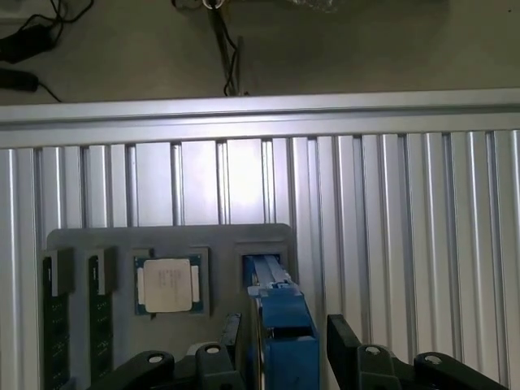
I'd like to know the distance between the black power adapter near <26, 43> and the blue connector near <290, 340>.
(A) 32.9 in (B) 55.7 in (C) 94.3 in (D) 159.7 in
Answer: B
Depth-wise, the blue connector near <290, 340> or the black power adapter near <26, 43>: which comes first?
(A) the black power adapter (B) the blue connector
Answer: B
